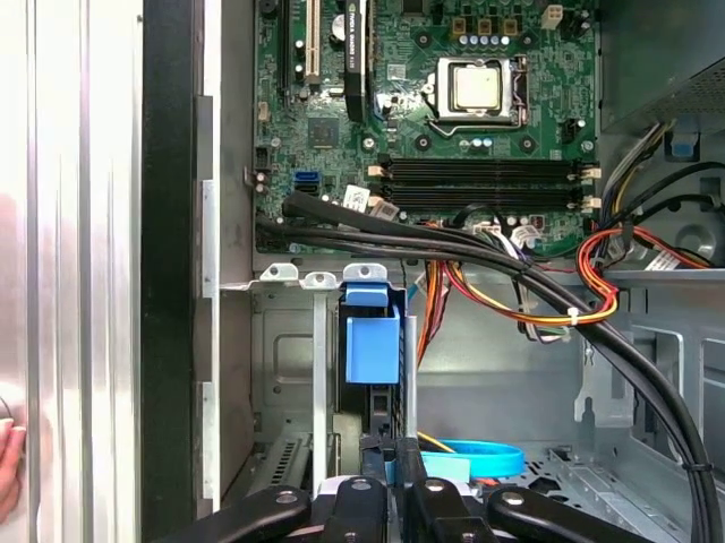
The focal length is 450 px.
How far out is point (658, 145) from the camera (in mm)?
305

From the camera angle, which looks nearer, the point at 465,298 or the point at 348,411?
the point at 348,411

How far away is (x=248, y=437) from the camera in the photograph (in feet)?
0.993

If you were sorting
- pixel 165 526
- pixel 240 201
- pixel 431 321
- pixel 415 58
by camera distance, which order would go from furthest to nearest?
pixel 415 58
pixel 240 201
pixel 431 321
pixel 165 526

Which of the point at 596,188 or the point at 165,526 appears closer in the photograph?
the point at 165,526

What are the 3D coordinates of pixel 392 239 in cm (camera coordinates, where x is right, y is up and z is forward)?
(1.6, 2.1, 24.7)

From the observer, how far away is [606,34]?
1.049ft

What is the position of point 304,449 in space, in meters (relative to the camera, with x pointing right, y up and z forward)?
(-0.040, -0.116, 0.301)

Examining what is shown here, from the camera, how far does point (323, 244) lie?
25.4 centimetres

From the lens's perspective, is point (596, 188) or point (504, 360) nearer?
point (596, 188)

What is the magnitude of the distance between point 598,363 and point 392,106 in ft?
0.722

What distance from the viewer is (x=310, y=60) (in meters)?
0.308

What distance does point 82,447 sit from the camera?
1.098 ft

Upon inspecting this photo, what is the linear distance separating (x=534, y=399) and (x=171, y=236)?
0.936 feet

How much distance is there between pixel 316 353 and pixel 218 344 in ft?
0.127

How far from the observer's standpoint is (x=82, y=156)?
0.334 metres

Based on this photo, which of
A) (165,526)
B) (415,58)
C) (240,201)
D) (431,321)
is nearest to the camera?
(165,526)

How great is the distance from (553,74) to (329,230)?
209 mm

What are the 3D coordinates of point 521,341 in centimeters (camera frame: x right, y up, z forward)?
(12.0, -4.8, 33.8)

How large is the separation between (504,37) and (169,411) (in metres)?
0.318

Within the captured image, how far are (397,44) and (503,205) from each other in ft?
0.455

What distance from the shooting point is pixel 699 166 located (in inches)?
11.30

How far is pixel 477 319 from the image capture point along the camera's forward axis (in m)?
0.337
